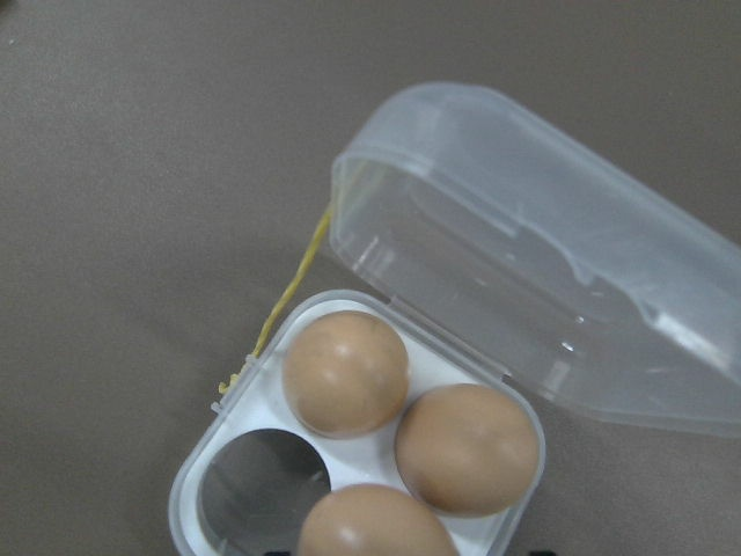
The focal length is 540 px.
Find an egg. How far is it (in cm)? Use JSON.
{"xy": [345, 375], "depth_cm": 16.0}
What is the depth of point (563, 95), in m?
0.273
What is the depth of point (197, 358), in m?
0.210
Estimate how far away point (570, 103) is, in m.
0.272
